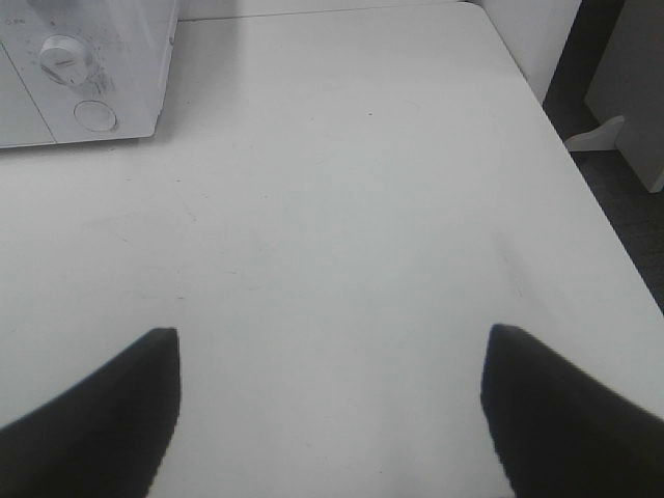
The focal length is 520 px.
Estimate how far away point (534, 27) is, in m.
0.554
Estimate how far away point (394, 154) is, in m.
0.503
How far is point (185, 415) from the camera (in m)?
0.343
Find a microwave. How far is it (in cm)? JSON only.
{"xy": [84, 62], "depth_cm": 42.1}
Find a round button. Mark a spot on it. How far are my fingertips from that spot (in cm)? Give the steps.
Where the fingertips would meet: at (332, 362), depth ≈ 12.0 cm
Round button: at (93, 114), depth ≈ 47.6 cm
Ahead = object depth - fingertip depth = 47.6 - 12.0 = 35.6 cm
Right of the fingertips ≈ -21.7 cm
Down from the fingertips ≈ -13.4 cm
Straight-line distance = sqrt(ahead^2 + right^2 + down^2) = sqrt(35.6^2 + (-21.7)^2 + (-13.4)^2) = 43.8 cm
